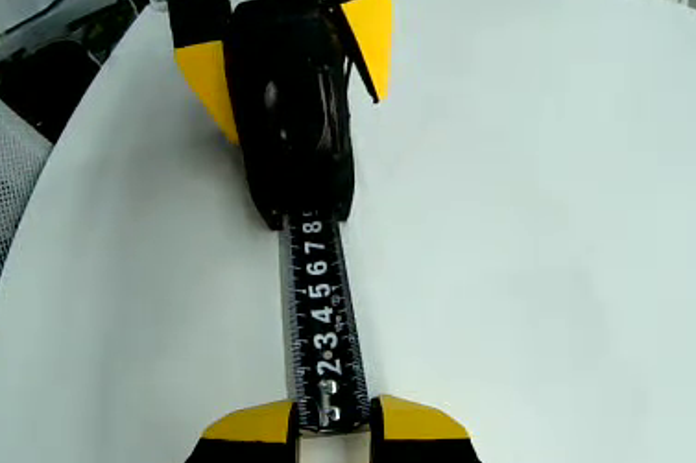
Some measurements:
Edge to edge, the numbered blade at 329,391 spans 0.9 in.
